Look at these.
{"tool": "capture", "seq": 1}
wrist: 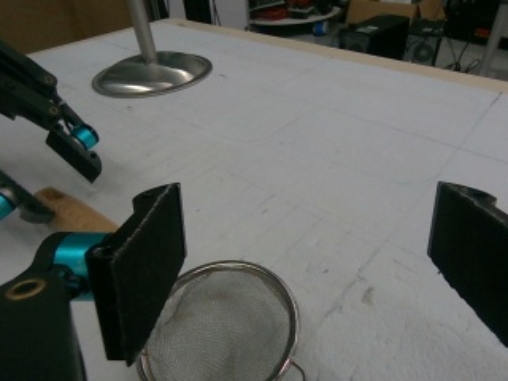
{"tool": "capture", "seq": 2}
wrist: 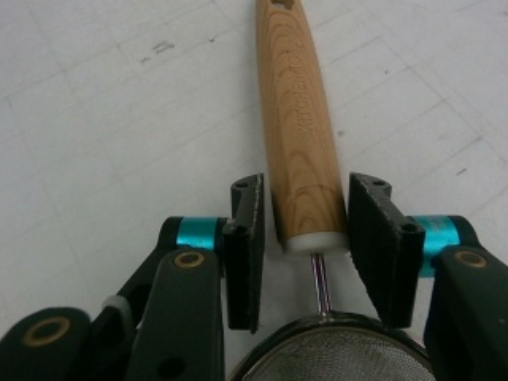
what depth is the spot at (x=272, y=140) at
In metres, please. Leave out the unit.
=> 0.099
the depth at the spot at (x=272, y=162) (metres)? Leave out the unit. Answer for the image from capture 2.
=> 0.096
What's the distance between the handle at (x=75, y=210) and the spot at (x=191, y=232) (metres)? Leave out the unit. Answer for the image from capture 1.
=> 0.071
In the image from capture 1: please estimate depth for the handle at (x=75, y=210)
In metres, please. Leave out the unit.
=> 0.213
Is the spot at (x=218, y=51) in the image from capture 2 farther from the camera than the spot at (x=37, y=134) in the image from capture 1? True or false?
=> false
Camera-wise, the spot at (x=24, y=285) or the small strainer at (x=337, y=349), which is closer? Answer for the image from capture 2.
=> small strainer at (x=337, y=349)
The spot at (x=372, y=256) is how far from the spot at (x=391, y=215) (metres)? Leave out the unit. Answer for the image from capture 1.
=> 0.038
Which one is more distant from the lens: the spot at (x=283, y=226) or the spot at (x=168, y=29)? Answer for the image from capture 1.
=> spot at (x=168, y=29)
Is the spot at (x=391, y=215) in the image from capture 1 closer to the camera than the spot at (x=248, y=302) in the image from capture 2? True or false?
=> false
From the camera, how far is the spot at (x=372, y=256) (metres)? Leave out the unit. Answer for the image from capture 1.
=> 0.187
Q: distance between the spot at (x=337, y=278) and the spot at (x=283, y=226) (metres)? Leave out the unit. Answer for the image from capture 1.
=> 0.048
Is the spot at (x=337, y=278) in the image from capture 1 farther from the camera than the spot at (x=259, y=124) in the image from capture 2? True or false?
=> true
